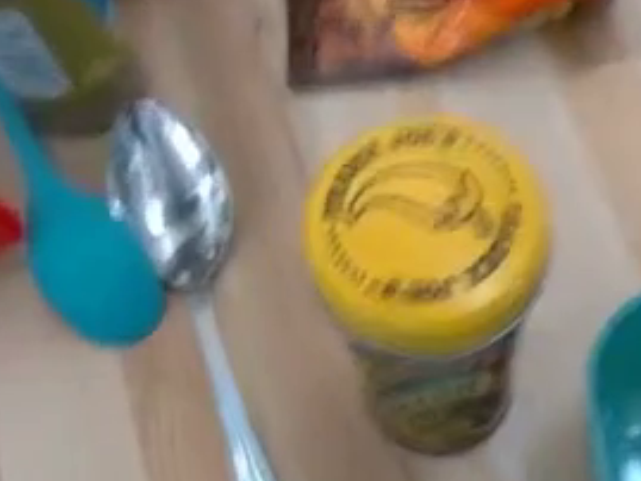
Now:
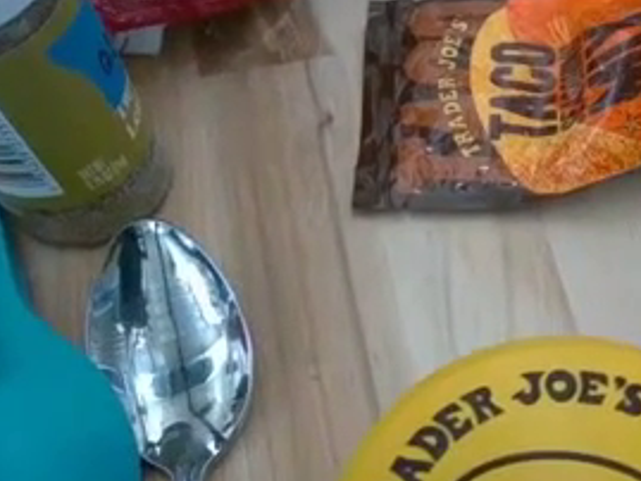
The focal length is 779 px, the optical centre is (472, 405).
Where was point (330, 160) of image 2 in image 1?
[266, 53]
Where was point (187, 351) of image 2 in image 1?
[182, 189]
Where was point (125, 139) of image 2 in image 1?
[112, 43]
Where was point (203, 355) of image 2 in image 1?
[194, 191]
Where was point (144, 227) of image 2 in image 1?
[139, 107]
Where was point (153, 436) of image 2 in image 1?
[166, 256]
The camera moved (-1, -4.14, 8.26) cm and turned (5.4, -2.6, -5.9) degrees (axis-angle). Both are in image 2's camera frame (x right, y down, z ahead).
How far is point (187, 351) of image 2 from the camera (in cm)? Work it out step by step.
Same point in image 1: (182, 189)
Lens distortion: small
Corrected for the turn = (182, 189) rotated by (-5.4, 2.6, 5.9) degrees = (247, 243)
Shift in y = 243 - 351 = -108 px
Pixels from centre = 243 - 405 = -162 px
Depth = (focal length * move down - pixels from centre * move ahead) / shift = (779 * (-4.14) - (-162) * 8.26) / (-108) = (-3225.06 - (-1338.12)) / (-108) = -1886.94 / (-108) = 17.5 cm
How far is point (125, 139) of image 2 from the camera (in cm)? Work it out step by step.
Same point in image 1: (112, 43)
Lens distortion: small
Corrected for the turn = (112, 43) rotated by (-5.4, 2.6, 5.9) degrees = (200, 103)
Shift in x = 200 - 125 = 75 px
Pixels from centre = 200 - 472 = -272 px
Depth = (focal length * move right - pixels from centre * move ahead) / shift = (779 * (-1) - (-272) * 8.26) / 75 = (-779 - (-2246.72)) / 75 = 1467.72 / 75 = 19.6 cm
